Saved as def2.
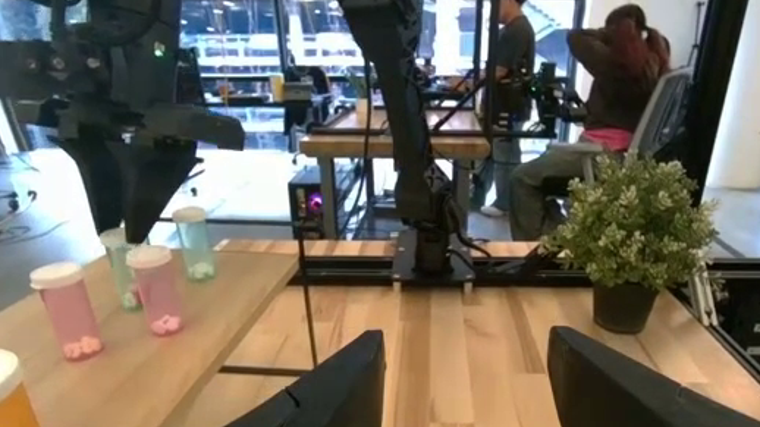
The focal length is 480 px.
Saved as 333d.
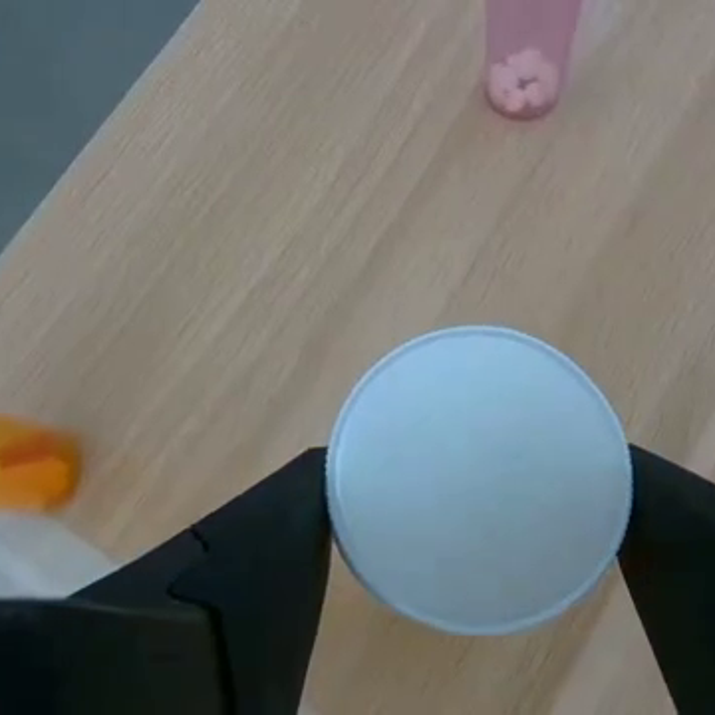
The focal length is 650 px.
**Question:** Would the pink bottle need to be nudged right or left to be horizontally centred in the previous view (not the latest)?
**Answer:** right

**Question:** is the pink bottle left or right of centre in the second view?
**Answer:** right

